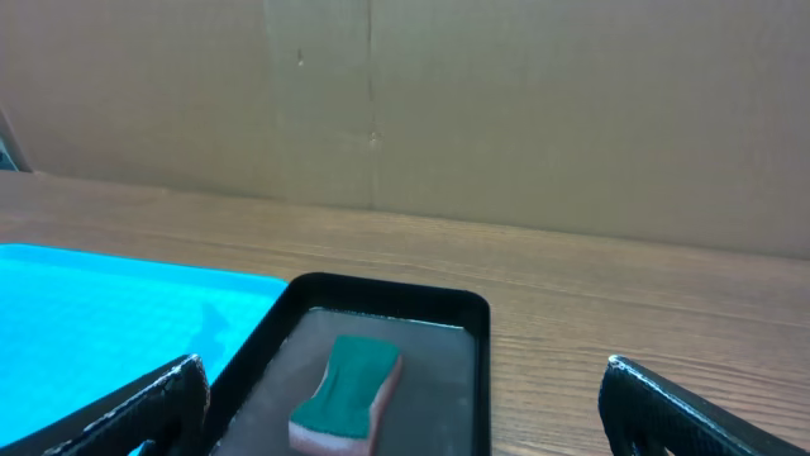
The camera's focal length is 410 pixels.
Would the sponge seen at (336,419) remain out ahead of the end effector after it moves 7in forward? No
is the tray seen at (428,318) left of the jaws No
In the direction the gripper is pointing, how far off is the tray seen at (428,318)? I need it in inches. Approx. 9.9in.
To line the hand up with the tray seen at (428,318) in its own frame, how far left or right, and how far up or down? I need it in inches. Shift 1.0in to the right and 6.8in down.
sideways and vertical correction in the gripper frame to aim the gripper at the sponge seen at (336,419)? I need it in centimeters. You'd move 4.3cm to the left and 15.0cm down.
